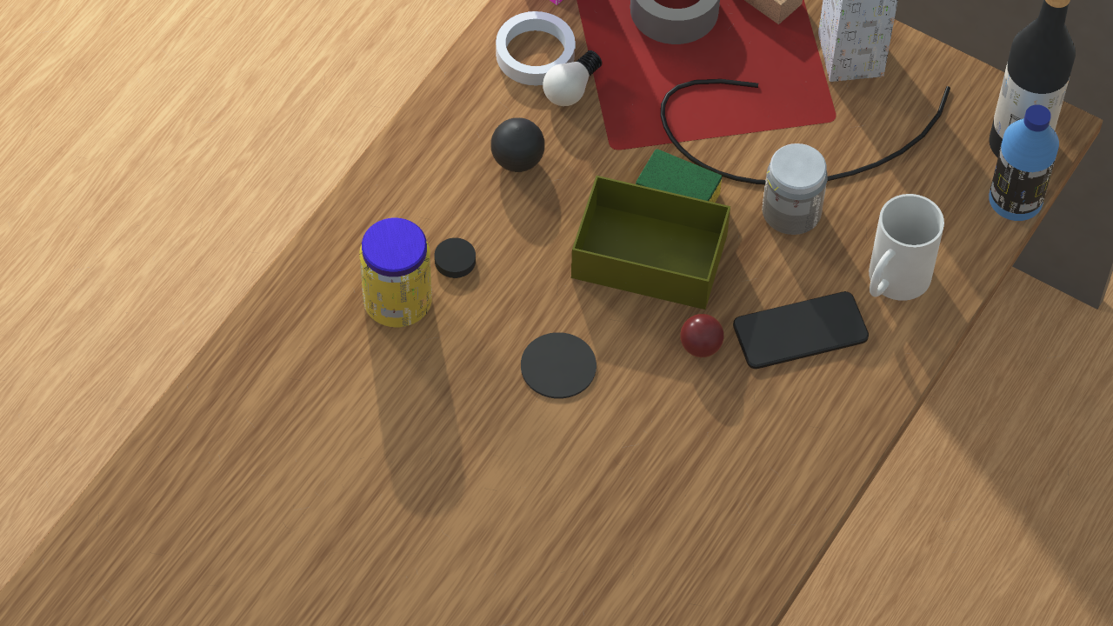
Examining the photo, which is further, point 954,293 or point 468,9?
point 468,9

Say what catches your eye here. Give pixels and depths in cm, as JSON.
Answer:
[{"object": "coaster", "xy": [558, 365], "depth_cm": 327.1}, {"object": "ball", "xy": [702, 336], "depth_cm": 324.5}]

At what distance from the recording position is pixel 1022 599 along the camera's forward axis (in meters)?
4.028

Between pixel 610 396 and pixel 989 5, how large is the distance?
100.4cm

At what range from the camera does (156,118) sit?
447.2 centimetres

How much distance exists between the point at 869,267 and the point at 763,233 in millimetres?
137

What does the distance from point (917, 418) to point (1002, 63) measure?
0.563 meters

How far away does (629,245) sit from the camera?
3365mm

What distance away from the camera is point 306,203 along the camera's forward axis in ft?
14.390

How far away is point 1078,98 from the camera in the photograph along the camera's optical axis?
395.0 cm

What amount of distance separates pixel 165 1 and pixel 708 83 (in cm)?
140.5

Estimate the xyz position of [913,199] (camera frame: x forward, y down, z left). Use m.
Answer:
(3.280, -0.134, -0.422)

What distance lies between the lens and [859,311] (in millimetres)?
3314

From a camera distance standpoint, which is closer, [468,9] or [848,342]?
[848,342]

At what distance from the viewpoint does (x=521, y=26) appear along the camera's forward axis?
3531 mm

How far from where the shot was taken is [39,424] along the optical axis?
13.656 feet

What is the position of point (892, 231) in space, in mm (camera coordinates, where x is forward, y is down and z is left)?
(3333, -98, -403)
